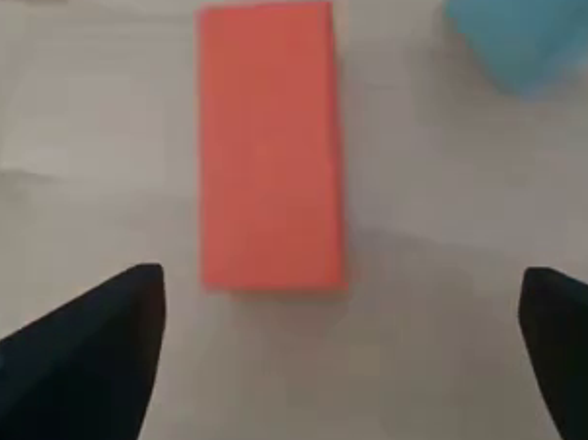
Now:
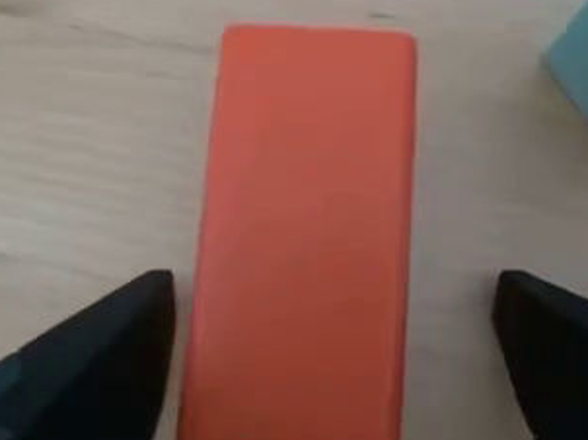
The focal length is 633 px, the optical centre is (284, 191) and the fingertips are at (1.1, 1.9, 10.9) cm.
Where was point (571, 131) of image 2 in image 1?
[469, 62]
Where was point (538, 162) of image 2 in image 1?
[445, 87]
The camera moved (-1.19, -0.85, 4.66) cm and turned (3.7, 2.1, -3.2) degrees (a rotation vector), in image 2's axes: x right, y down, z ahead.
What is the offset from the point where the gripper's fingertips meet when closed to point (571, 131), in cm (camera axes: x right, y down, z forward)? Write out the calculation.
Match in image 1: (469, 62)
Lens distortion: small
Without the rotation = (469, 62) rotated by (-3.7, -2.1, 3.2) degrees = (448, 115)
Shift in x = 448 − 571 = -123 px
Pixels from centre = 448 − 284 = 164 px
Depth = (focal length × move right − pixels from centre × move ahead) / shift = (633 × (-1.19) − 164 × 4.66) / (-123) = (-753.27 − 764.24) / (-123) = -1517.51 / (-123) = 12.3 cm
Right of the camera = (x − centre x) × depth / focal length = (571 − 284) × 12.3 / 633 = 5.6 cm
Down from the camera = (y − centre y) × depth / focal length = (131 − 191) × 12.3 / 633 = -1.2 cm
Offset = (right, down, depth) − fingertips = (5.6, -1.2, 12.3) − (1.1, 1.9, 10.9) = (4.5, -3.1, 1.4) cm
Between the fingers? no
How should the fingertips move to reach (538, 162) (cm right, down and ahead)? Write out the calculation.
Match in image 1: (445, 87)
Lens distortion: small
Without the rotation = (445, 87) rotated by (-3.7, -2.1, 3.2) degrees = (424, 138)
Shift in x = 424 − 538 = -114 px
Pixels from centre = 424 − 284 = 140 px
Depth = (focal length × move right − pixels from centre × move ahead) / shift = (633 × (-1.19) − 140 × 4.66) / (-114) = (-753.27 − 652.4) / (-114) = -1405.67 / (-114) = 12.3 cm
Right of the camera = (x − centre x) × depth / focal length = (538 − 284) × 12.3 / 633 = 4.9 cm
Down from the camera = (y − centre y) × depth / focal length = (162 − 191) × 12.3 / 633 = -0.6 cm
Offset = (right, down, depth) − fingertips = (4.9, -0.6, 12.3) − (1.1, 1.9, 10.9) = (3.8, -2.5, 1.4) cm
Between the fingers? no
